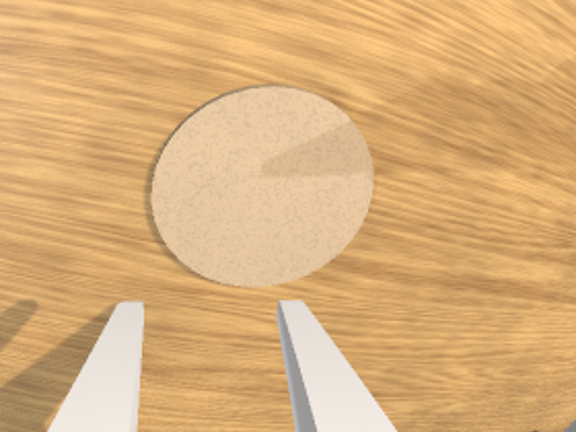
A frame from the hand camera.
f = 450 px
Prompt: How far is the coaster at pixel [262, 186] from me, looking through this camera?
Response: Approx. 0.179 meters.

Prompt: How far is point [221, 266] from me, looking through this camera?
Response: Approx. 0.196 meters.

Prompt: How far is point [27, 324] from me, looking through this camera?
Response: Approx. 0.198 meters.

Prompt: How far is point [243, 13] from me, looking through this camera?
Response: Approx. 0.146 meters.

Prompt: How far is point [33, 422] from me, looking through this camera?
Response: Approx. 0.245 meters.

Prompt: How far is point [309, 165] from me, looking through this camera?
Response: Approx. 0.179 meters.

